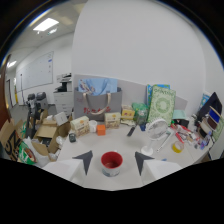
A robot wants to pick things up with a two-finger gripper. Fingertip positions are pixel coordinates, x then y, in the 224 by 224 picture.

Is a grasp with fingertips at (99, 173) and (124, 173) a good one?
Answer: No

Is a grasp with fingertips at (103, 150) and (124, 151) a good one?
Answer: No

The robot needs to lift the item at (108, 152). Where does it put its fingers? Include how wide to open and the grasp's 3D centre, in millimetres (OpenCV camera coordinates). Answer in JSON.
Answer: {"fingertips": [[100, 166], [121, 167]], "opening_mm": 90, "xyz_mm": [-3, 227, 313]}

